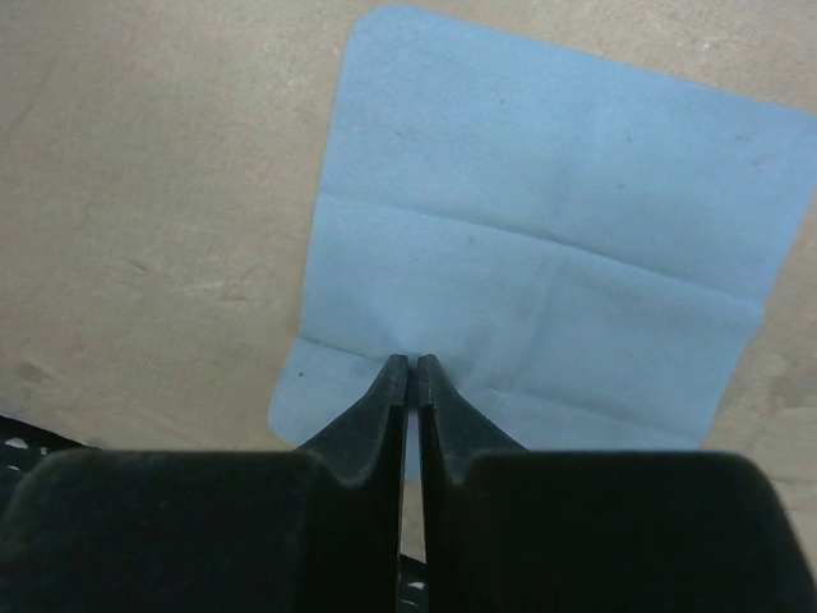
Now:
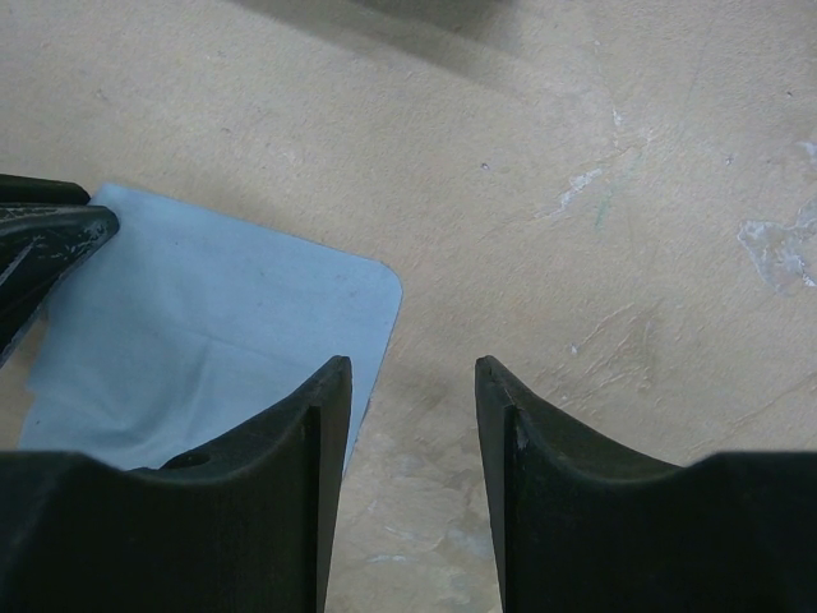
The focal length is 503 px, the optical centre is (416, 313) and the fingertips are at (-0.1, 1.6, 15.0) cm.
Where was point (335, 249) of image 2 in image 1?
[740, 96]
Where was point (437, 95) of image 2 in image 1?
out of view
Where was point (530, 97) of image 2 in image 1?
out of view
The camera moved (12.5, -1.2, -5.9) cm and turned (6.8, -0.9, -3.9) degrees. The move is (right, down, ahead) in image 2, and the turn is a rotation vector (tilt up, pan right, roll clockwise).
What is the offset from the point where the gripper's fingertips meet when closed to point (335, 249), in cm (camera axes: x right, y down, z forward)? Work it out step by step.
In image 1: (740, 96)
Lens distortion: small
Corrected for the turn = (740, 96) rotated by (-6.8, 0.9, 3.9) degrees = (750, 183)
Shift in x = 750 − 335 = 415 px
Pixels from centre = 750 − 416 = 334 px
Depth = (focal length × move right − pixels from centre × move ahead) ÷ shift = (503 × 12.5 − 334 × (-5.9)) ÷ 415 = (6287.5 − (-1970.6)) ÷ 415 = 8258.1 ÷ 415 = 19.9 cm
Right of the camera = (x − centre x) × depth ÷ focal length = (335 − 416) × 19.9 ÷ 503 = -3.2 cm
Down from the camera = (y − centre y) × depth ÷ focal length = (249 − 313) × 19.9 ÷ 503 = -2.5 cm
Offset = (right, down, depth) − fingertips = (-3.2, -2.5, 19.9) − (-0.1, 1.6, 15.0) = (-3.1, -4.1, 4.9) cm
Is that point where the fingertips would close? no
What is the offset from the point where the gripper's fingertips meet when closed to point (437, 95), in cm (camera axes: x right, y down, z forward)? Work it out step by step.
In image 1: out of view, so can't triangulate
Estimated depth ≈ 18.9 cm
Right of the camera = (x − centre x) × depth ÷ focal length = (437 − 416) × 18.9 ÷ 503 = 0.8 cm
Down from the camera = (y − centre y) × depth ÷ focal length = (95 − 313) × 18.9 ÷ 503 = -8.2 cm
Offset = (right, down, depth) − fingertips = (0.8, -8.2, 18.9) − (-0.1, 1.6, 15.0) = (0.9, -9.8, 3.9) cm
Is that point where the fingertips would close? no
